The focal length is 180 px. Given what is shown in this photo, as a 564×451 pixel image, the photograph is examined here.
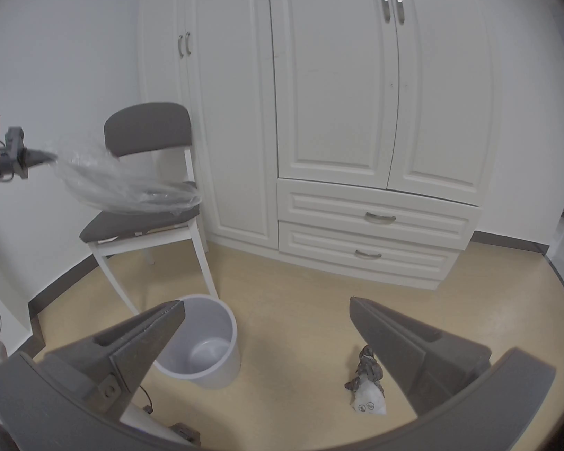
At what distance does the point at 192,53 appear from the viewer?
0.491 m

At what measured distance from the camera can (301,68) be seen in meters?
0.453

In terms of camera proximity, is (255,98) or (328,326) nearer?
(255,98)

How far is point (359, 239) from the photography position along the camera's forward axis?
27.61 inches

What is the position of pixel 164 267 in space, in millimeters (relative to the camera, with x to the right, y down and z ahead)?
(-630, 238, 840)

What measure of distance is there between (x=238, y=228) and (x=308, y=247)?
35.9cm

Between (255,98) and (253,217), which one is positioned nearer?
(255,98)

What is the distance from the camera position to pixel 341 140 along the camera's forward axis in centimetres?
54.4

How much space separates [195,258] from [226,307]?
0.595 meters

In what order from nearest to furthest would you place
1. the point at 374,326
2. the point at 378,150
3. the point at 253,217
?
1. the point at 374,326
2. the point at 378,150
3. the point at 253,217

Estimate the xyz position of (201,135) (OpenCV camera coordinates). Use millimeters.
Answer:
(-355, -397, 690)

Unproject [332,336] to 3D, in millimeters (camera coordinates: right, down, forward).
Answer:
(187, 398, 585)

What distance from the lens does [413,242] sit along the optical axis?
0.619 metres

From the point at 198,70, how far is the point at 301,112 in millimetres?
479

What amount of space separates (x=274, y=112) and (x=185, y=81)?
0.457 m

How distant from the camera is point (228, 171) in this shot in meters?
0.742

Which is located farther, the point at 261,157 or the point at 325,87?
the point at 261,157

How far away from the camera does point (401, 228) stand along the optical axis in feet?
1.978

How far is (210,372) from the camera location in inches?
11.20

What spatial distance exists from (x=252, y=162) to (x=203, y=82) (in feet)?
1.317

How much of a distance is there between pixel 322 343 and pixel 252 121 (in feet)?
2.738

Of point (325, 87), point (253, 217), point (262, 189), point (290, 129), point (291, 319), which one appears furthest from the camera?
point (253, 217)

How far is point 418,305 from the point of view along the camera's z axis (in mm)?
656
